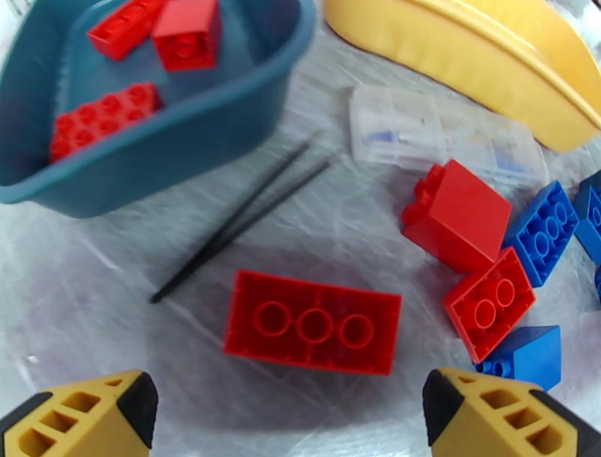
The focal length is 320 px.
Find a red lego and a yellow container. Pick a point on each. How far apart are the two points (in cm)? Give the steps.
Red lego: pixel (286, 321), depth: about 11.5 cm
Yellow container: pixel (510, 54), depth: about 10.9 cm
Offset in the image plane: about 17.0 cm
Depth offset = 11.5 - 10.9 = 0.6 cm
Distance = sqrt(offset in the image plane^2 + depth offset^2) = sqrt(17.0^2 + 0.6^2) = 17.0 cm
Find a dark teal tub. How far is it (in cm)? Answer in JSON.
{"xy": [191, 125], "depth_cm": 9.1}
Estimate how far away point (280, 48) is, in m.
0.131
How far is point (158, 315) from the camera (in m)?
0.131
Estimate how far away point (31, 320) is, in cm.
12.4
